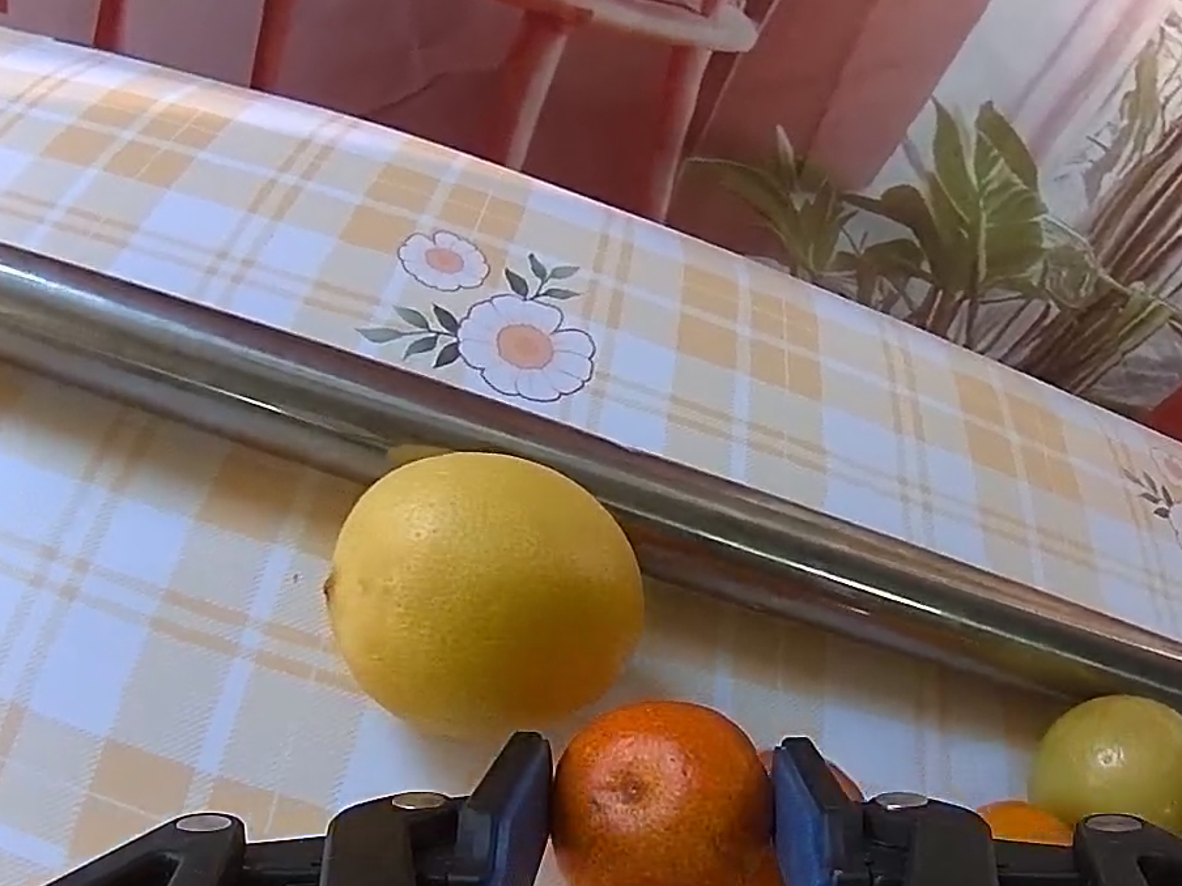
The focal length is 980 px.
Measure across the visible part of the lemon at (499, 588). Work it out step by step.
Real span: about 5.9 cm
Opposite edges: (328, 612), (637, 569)
Apparent span = sqrt((637 - 328)^2 + (612 - 569)^2) = 312 px
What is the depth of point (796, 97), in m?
0.567
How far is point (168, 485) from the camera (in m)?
0.202
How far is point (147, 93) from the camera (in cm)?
28.1
